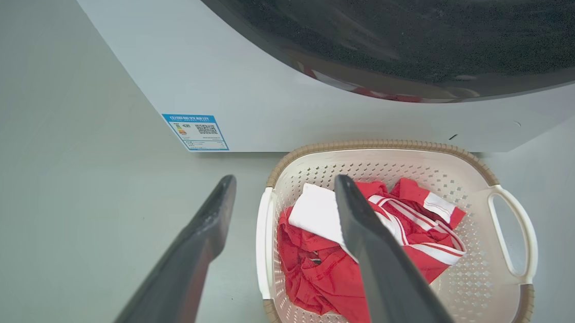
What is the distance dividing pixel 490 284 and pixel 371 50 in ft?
1.040

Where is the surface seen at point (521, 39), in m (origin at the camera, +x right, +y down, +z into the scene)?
(0.202, -0.106, 0.214)

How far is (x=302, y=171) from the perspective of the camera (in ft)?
1.157

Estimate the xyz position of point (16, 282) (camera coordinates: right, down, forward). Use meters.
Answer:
(-0.428, 0.191, 0.357)

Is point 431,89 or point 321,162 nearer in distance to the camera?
point 431,89

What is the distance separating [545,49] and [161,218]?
0.529m

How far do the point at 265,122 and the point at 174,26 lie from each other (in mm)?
165

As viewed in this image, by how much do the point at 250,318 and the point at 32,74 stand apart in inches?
26.88

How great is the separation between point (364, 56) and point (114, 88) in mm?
532

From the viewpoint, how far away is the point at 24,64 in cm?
53.8

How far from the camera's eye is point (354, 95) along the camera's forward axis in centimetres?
30.6

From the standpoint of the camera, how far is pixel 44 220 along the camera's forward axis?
0.404 meters

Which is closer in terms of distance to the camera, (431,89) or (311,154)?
(431,89)

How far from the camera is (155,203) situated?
1.419 ft

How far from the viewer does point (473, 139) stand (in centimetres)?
41.6

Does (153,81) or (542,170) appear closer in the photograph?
(153,81)

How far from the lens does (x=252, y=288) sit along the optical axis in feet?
1.263

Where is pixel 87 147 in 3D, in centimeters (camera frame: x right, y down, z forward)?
(-38.0, -2.6, 46.6)

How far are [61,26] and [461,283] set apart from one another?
0.971m

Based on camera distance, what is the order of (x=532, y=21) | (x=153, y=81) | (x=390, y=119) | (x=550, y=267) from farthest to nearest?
(x=550, y=267), (x=390, y=119), (x=153, y=81), (x=532, y=21)

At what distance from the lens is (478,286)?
310mm

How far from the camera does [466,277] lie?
1.075 feet

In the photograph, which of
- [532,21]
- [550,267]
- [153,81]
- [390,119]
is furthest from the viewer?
[550,267]
